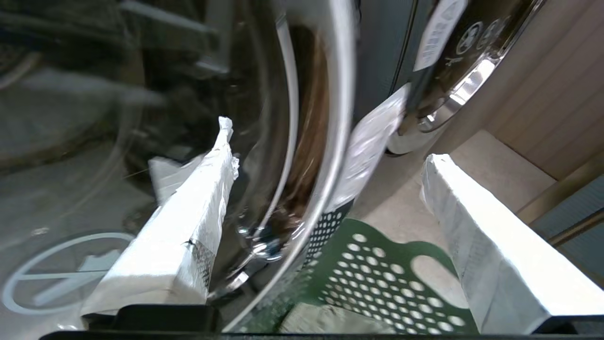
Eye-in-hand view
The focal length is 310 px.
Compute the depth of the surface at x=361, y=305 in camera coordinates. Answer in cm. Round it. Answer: ~59 cm
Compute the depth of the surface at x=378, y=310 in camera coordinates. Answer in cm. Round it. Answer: ~56 cm
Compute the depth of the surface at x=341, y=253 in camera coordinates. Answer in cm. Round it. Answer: ~55 cm
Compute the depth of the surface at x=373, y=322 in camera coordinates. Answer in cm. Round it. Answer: ~59 cm
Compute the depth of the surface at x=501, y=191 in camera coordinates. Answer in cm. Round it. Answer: ~118 cm
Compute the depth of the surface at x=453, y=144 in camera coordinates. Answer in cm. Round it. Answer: ~121 cm
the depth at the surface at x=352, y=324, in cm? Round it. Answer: ~61 cm
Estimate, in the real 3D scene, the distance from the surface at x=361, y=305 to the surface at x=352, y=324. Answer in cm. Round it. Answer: ~5 cm
